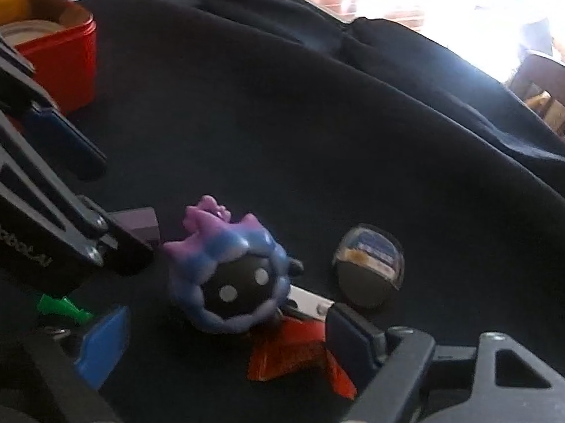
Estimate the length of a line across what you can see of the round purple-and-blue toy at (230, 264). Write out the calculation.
True size: about 4.8 cm
Edge pixels: (182, 310), (268, 230)
Size in the image = sqrt((268 - 182)^2 + (310 - 230)^2) = 117 px
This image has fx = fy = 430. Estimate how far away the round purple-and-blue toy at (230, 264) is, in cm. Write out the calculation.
Depth = focal length * true size / size in the image = 430 * 4.8 / 117 = 17.6 cm
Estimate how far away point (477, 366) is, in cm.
7.3
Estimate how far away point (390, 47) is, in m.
0.372
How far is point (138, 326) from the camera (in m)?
0.191
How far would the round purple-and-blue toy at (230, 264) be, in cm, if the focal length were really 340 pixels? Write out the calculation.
Depth = focal length * true size / size in the image = 340 * 4.8 / 117 = 13.9 cm
